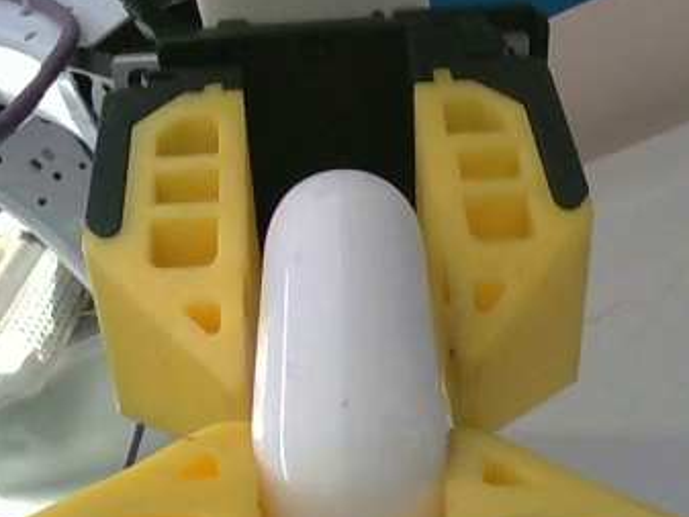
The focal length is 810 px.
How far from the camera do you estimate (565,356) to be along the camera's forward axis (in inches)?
5.01

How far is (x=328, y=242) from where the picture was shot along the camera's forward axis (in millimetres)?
93

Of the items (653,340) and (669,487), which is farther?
(653,340)

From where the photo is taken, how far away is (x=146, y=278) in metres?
0.118

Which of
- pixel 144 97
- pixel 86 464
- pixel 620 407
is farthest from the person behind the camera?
pixel 86 464

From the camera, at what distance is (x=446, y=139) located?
0.447 feet

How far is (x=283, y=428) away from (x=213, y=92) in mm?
82

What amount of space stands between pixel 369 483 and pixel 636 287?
58.4 cm

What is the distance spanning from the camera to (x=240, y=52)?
159 millimetres

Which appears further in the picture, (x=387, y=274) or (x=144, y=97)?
(x=144, y=97)

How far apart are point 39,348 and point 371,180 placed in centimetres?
88.4

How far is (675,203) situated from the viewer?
2.178ft

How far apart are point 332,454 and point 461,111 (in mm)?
81

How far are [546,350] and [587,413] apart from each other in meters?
0.464

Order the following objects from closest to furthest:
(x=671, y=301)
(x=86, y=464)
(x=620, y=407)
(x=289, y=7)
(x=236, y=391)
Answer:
(x=236, y=391) < (x=289, y=7) < (x=620, y=407) < (x=671, y=301) < (x=86, y=464)

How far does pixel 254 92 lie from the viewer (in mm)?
159

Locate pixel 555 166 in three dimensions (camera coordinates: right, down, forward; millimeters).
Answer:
(35, -15, 132)

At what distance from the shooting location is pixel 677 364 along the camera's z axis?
55.0cm

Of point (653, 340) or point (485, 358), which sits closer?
point (485, 358)

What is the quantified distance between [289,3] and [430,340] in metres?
0.106

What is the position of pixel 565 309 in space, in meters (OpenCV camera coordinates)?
(0.034, 0.008, 0.123)

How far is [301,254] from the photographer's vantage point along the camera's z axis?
93mm

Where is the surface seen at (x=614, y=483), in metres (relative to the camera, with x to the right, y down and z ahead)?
(0.167, 0.138, 0.509)
